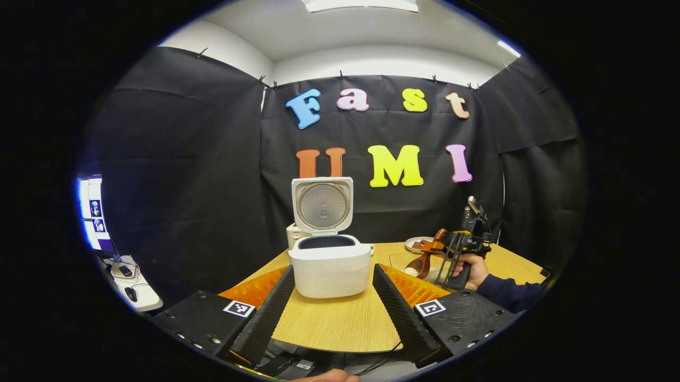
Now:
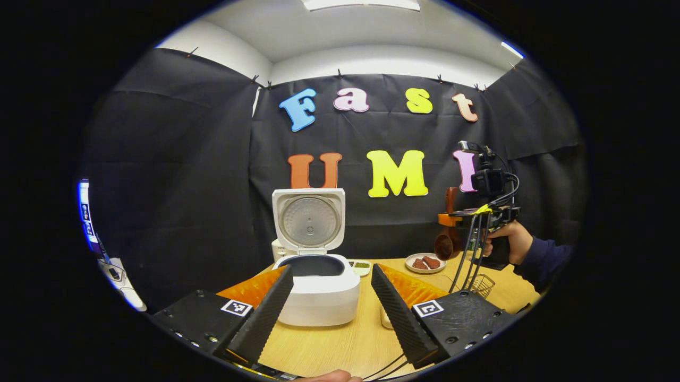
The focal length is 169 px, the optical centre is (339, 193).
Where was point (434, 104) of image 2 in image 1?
[429, 103]
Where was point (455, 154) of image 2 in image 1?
[447, 148]
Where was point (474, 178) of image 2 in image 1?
moved
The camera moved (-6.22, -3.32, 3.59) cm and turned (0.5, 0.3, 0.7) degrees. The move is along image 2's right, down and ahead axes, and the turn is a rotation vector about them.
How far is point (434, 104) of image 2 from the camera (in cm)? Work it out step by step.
Match in image 1: (429, 103)
Lens distortion: too large to triangulate
Depth by eye: about 96.0 cm
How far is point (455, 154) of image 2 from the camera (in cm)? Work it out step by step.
Match in image 1: (447, 148)
Lens distortion: too large to triangulate
Depth by eye: about 92.8 cm
